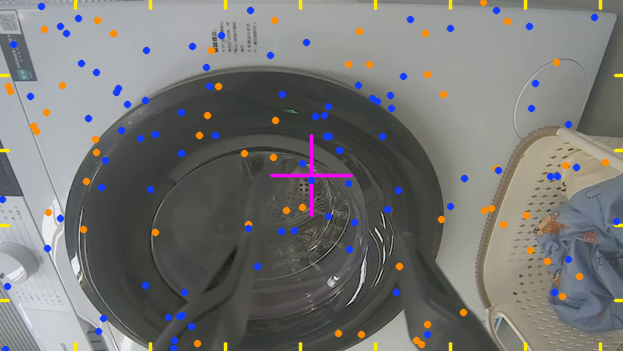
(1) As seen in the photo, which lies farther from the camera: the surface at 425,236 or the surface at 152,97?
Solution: surface at 425,236
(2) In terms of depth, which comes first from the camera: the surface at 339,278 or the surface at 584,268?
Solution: surface at 584,268
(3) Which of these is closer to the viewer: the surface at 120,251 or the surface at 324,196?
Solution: surface at 120,251
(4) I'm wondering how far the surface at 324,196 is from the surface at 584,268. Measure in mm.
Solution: 340
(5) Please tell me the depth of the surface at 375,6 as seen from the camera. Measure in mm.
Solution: 407
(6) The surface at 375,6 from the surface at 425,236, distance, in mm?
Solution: 289
